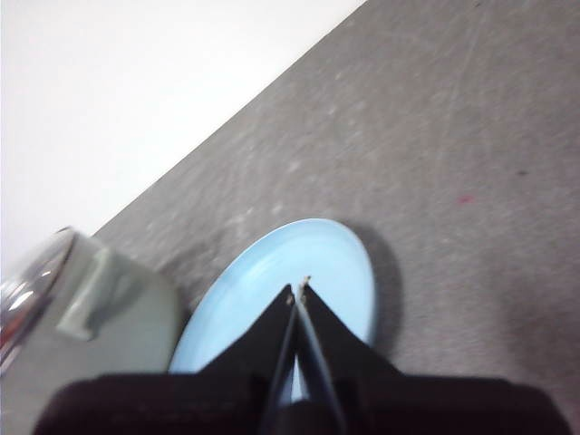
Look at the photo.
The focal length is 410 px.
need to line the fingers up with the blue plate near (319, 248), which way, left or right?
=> right
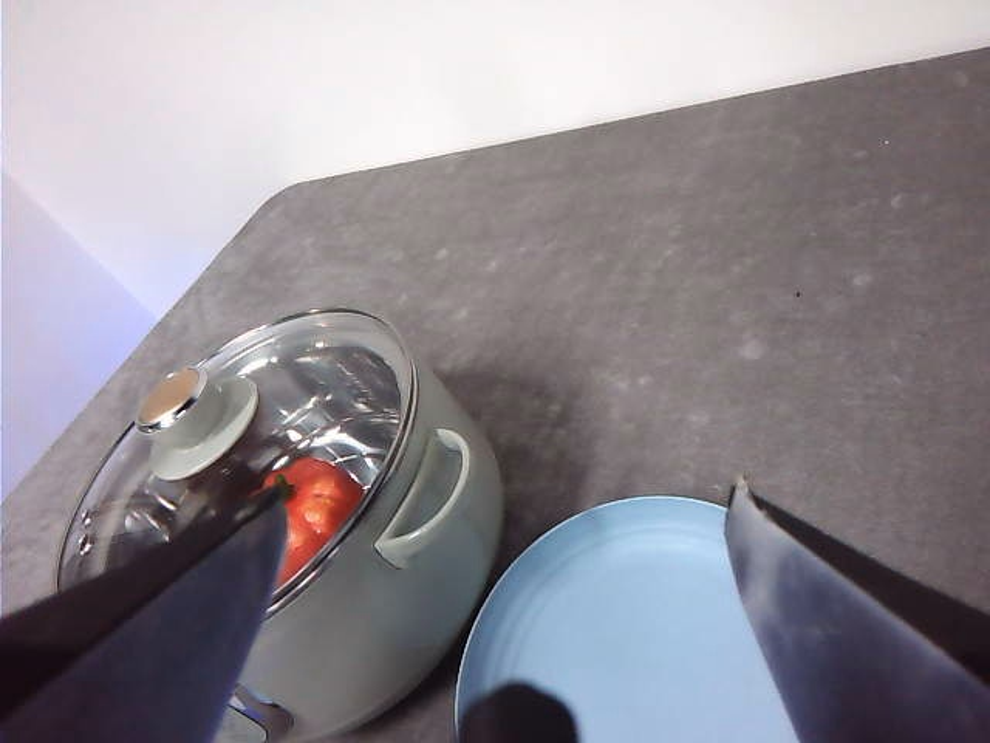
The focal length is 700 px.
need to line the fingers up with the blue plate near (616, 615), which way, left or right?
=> right
